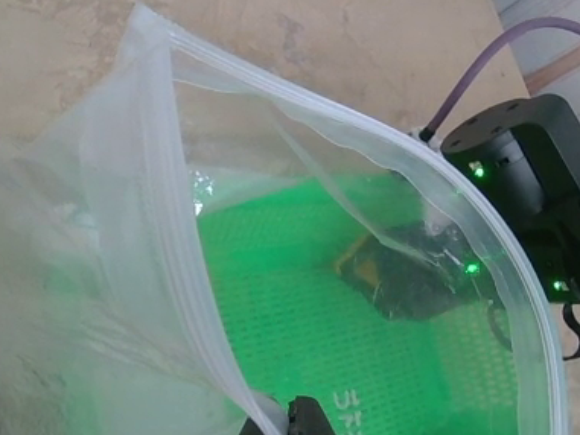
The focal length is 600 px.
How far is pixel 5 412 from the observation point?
352mm

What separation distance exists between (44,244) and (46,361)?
0.077 metres

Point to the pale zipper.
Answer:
(175, 213)

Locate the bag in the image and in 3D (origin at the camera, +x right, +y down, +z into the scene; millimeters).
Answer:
[8, 317], at (-178, 63, 369)

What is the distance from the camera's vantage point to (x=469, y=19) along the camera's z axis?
781 mm

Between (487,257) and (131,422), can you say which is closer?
(487,257)

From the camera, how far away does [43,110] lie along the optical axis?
430 mm

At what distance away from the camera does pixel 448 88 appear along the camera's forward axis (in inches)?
27.84

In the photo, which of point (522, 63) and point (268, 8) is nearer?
point (268, 8)

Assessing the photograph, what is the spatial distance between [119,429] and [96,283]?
98mm

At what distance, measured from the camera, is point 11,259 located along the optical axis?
38.0 cm

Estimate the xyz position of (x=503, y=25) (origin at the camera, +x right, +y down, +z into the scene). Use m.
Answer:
(0.319, -0.288, 0.894)

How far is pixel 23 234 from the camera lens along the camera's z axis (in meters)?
0.387

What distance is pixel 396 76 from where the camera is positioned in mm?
663

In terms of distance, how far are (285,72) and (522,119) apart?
298mm

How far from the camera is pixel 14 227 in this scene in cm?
38.6

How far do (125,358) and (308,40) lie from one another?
366mm

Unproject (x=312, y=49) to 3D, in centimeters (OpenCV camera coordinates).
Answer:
(2.3, -17.0, 60.2)
